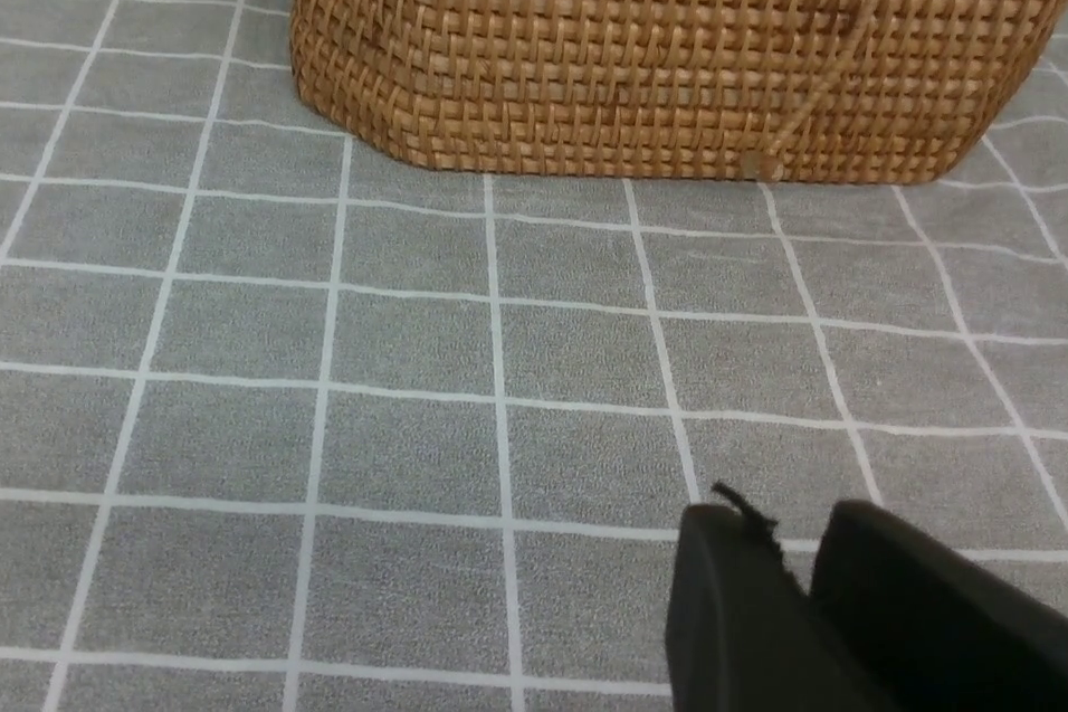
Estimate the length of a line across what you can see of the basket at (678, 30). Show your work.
Actual size ≈ 24.2 cm
Edges: (291, 45), (1045, 45)
Size in pixels = 1045 - 291 = 754 px
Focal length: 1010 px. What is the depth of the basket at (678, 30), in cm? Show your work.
Depth = focal length * actual size / size in pixels = 1010 * 24.2 / 754 = 32.4 cm
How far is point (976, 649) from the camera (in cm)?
8.9
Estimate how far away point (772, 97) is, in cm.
32.0
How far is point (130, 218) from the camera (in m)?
0.307
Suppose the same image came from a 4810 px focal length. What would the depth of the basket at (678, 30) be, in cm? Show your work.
Depth = focal length * actual size / size in pixels = 4810 * 24.2 / 754 = 154.4 cm
